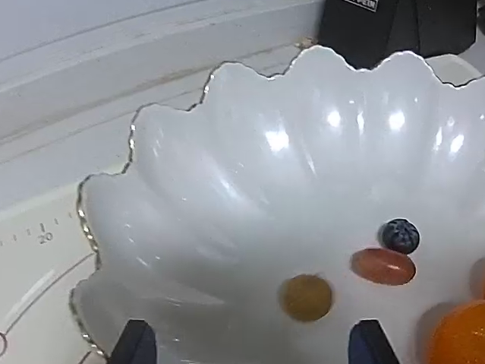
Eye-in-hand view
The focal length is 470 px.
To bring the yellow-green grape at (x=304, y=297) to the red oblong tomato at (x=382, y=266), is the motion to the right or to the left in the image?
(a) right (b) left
(a)
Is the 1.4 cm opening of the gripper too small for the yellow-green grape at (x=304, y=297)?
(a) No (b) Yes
(b)
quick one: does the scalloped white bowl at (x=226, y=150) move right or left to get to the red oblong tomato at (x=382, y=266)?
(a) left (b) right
(b)
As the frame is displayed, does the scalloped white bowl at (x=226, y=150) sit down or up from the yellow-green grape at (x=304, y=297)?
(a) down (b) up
(b)
